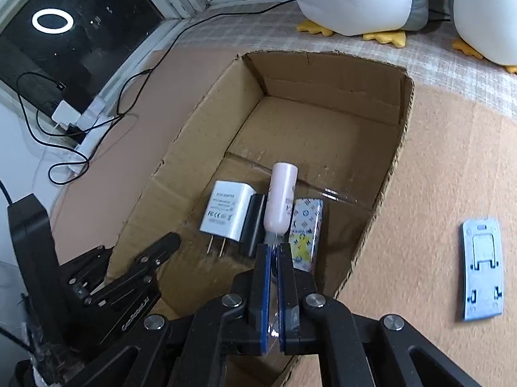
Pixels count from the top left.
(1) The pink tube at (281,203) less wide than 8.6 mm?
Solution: no
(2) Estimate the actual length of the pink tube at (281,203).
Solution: ~57 mm
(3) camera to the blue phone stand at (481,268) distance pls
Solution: ~130 mm
